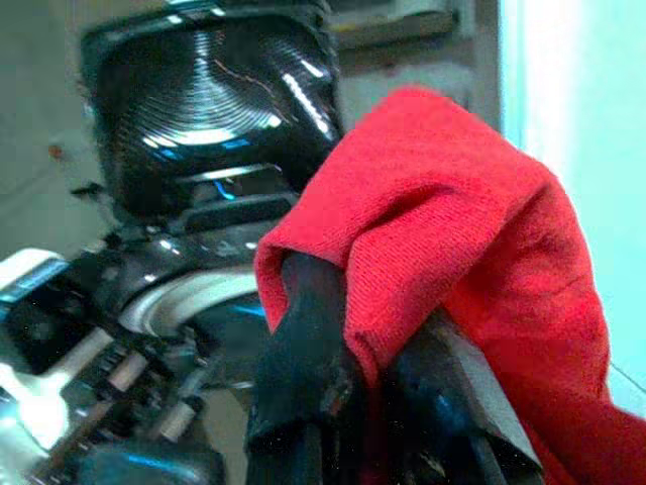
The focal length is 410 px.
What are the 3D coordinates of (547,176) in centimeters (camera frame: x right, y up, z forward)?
(4.2, 1.1, 7.6)

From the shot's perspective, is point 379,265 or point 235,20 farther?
point 235,20

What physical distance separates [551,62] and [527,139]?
0.216 ft

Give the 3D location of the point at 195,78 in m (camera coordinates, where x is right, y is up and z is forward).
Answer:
(-0.237, 0.294, 0.757)

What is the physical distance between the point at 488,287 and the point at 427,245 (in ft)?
0.122

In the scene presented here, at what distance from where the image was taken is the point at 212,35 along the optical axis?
746mm

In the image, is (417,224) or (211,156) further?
(211,156)

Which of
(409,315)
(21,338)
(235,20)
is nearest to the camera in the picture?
(409,315)

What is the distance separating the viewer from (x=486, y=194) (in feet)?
0.208

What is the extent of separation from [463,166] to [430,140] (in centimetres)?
1.1

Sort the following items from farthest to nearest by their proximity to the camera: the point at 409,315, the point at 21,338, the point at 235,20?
the point at 235,20
the point at 21,338
the point at 409,315

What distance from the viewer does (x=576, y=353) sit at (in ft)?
0.303

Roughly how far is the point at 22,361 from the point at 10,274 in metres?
0.036

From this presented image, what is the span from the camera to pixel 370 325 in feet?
0.194

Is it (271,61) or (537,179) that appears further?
(271,61)

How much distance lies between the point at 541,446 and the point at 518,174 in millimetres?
52

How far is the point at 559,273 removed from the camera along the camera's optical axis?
0.089 metres

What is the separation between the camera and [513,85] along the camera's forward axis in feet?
1.207

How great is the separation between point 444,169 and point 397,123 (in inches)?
0.95

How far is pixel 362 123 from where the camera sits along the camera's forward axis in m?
0.093

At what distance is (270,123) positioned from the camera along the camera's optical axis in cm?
75.0

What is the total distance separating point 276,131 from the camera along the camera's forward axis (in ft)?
2.463

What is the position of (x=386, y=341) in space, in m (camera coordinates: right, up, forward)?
(0.009, -0.015, 0.060)
